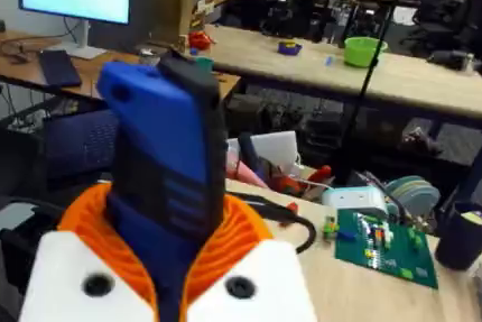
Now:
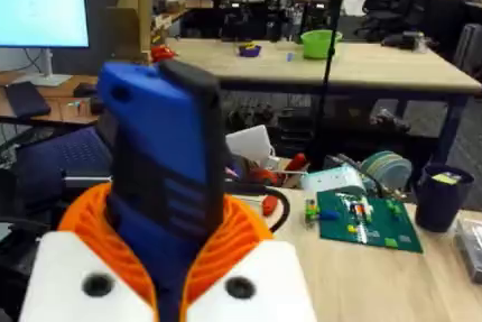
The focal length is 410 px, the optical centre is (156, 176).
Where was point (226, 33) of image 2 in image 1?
[268, 26]
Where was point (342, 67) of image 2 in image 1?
[382, 79]
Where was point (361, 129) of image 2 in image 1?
[391, 146]
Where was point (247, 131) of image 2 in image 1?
[275, 135]
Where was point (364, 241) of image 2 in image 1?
[380, 268]
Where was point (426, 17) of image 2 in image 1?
[479, 36]
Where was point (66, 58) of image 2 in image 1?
[104, 32]
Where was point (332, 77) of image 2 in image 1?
[370, 89]
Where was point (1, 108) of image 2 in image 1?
[33, 74]
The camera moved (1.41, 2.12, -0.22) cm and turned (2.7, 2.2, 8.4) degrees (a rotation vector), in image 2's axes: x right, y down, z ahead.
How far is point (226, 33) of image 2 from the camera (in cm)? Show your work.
Match in image 1: (268, 26)
Lens distortion: small
Without the rotation = (268, 26) rotated by (-2.7, -2.2, -8.4) degrees = (229, 36)
Disparity in x = 229 - 226 = 3 px, too small to triangulate
Estimated depth ≈ 272.8 cm
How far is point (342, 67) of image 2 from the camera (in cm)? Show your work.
Match in image 1: (382, 79)
Lens distortion: small
Without the rotation = (382, 79) rotated by (-2.7, -2.2, -8.4) degrees = (345, 71)
Disparity in y = 71 - 67 = 4 px, too small to triangulate
Estimated depth ≈ 211.3 cm
